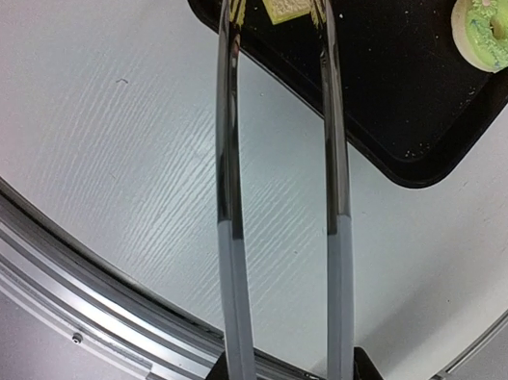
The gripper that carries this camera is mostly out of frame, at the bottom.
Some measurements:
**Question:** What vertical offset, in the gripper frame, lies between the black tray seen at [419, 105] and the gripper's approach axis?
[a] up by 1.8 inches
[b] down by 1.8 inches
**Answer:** a

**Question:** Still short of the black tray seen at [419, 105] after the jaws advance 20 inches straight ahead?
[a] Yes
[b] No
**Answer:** b

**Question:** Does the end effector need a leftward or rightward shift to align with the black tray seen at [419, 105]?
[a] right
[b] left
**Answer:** a

